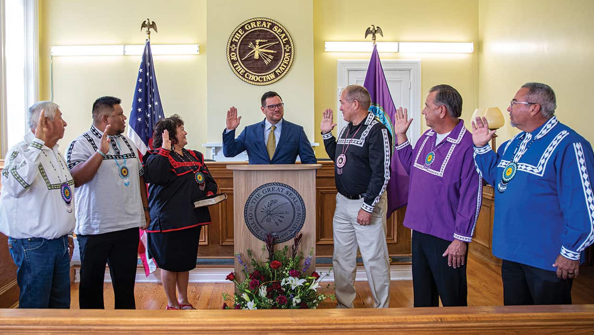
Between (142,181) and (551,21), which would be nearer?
(142,181)

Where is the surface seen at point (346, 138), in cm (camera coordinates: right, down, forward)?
(30, -18, 250)

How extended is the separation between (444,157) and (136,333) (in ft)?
4.87

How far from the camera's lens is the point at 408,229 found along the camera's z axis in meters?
3.41

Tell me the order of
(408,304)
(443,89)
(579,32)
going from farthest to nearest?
(579,32) → (408,304) → (443,89)

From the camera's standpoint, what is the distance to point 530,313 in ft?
3.85

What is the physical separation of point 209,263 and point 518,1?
4557 millimetres

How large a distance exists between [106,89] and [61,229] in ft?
14.5

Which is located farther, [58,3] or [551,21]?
[58,3]

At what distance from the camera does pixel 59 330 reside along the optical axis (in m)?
1.13

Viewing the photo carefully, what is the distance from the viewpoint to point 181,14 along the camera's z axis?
5694 millimetres

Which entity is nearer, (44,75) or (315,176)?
(315,176)

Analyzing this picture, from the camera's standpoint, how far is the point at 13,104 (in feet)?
17.3

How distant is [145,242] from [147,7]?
3.90 m

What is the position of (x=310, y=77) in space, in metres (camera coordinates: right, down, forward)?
(0.18, -1.21, 5.55)

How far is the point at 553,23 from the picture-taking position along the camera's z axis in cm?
421

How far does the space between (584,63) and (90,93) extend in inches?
230

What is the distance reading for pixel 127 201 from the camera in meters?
2.19

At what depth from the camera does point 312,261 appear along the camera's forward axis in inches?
97.0

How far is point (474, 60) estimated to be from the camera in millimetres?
5866

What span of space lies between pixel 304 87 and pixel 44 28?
3.67m

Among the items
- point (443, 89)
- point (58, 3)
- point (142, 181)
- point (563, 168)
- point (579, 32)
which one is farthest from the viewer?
point (58, 3)

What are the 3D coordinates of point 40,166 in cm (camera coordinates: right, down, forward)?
(-113, 0, 182)
